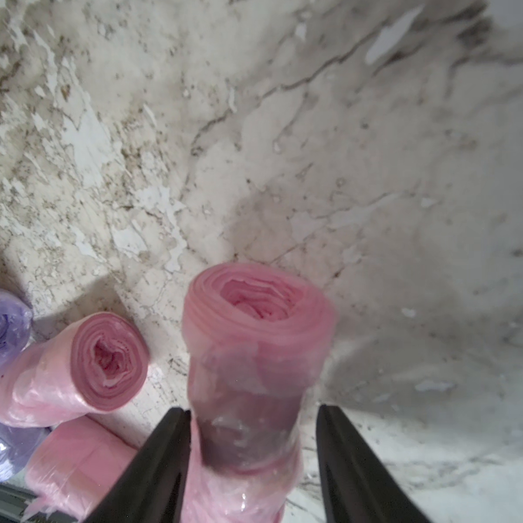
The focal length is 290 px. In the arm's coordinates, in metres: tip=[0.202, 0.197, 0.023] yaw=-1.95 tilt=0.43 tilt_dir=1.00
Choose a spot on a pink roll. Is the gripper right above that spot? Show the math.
Pink roll: at (76, 375)
Going straight down, the gripper lands at: (247, 426)
Offset right in the image ≈ -0.066 m
Offset up in the image ≈ 0.004 m
Image right, in the arm's axes = (cos(yaw), sin(yaw)) = (cos(-1.95), sin(-1.95)) = (-0.370, -0.929)
Image up, in the arm's axes = (-sin(yaw), cos(yaw)) = (0.929, -0.370)
Move = offset right × image right + offset up × image up = -0.066 × (-0.370, -0.929) + 0.004 × (0.929, -0.370) = (0.028, 0.060) m
New position = tip + move = (0.202, 0.197) + (0.028, 0.060) = (0.230, 0.257) m
Distance to move = √(0.028² + 0.060²) = 0.066 m
Lined up (within 0.02 m)? 0.066 ≥ 0.02, so no
